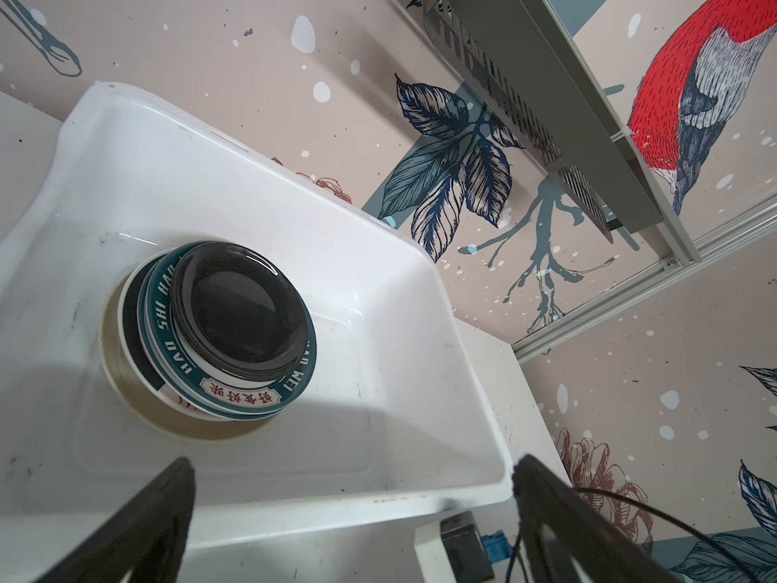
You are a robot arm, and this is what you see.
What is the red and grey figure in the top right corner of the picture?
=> It is a bird printed on the patterned wall covering.
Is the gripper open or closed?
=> The gripper is open, with its two dark fingers spread apart.
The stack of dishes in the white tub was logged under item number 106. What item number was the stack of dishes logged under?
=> The stack of dishes was logged under item number 106.
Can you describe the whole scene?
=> A white plastic tub sits on a white surface with a stack of dishes inside it, topped by a dark glossy one. Behind it is a pale pink wall covering printed with leaves, branches and a bird, with a grey metal rack fixed to it. Two dark gripper fingers show at the bottom edge.
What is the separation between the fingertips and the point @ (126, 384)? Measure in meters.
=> 0.238
